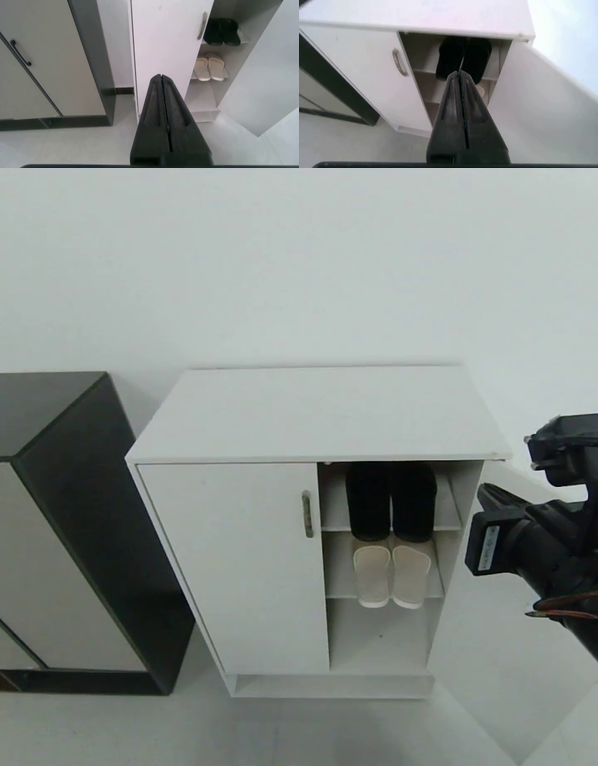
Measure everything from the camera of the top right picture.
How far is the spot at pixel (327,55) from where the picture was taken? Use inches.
17.2
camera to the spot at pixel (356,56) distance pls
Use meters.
0.423
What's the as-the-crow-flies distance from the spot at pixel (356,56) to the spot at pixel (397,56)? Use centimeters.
12.8
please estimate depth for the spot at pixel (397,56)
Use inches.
15.4
